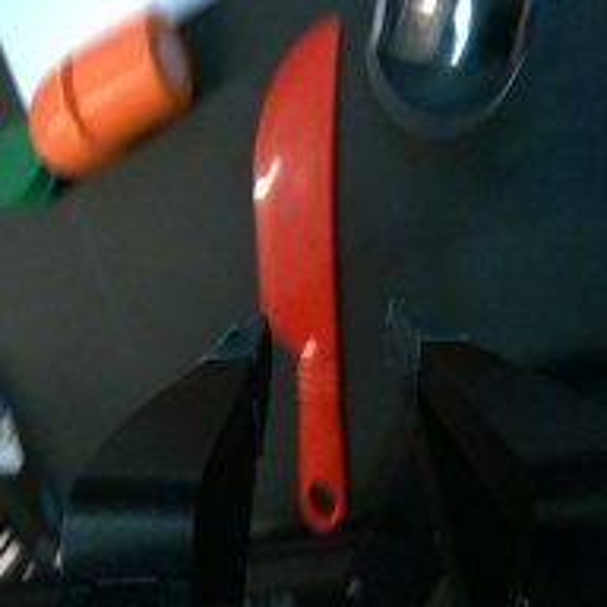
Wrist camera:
**Question:** What's the range from the camera to the orange toy carrot at [109, 93]?
A. 4.7 in
B. 23.0 in
C. 7.9 in
D. 13.5 in
**Answer:** C.

**Question:** What's the range from the camera to the black worktop at [576, 226]?
A. 4.0 in
B. 2.0 in
C. 7.9 in
**Answer:** C.

**Question:** Distance of the surface at [368, 301] from the lens?
A. 4.6 in
B. 19.3 in
C. 9.4 in
**Answer:** C.

**Question:** depth from camera for the surface at [308, 450]
A. 2.4 in
B. 1.1 in
C. 5.0 in
D. 10.8 in
**Answer:** D.

**Question:** The surface at [507, 390] and the surface at [384, 175]: how much farther off is the second one?
A. 4.9 in
B. 8.7 in
**Answer:** A.

**Question:** Can you tell how far the surface at [134, 289] is from the camera?
A. 10.9 in
B. 6.7 in
C. 4.1 in
**Answer:** A.

**Question:** What's the range from the camera to the surface at [453, 282]?
A. 4.7 in
B. 8.8 in
**Answer:** B.

**Question:** What depth would a depth sensor at the camera report for the surface at [343, 327]?
A. 1.3 in
B. 9.8 in
C. 2.6 in
D. 5.0 in
**Answer:** B.

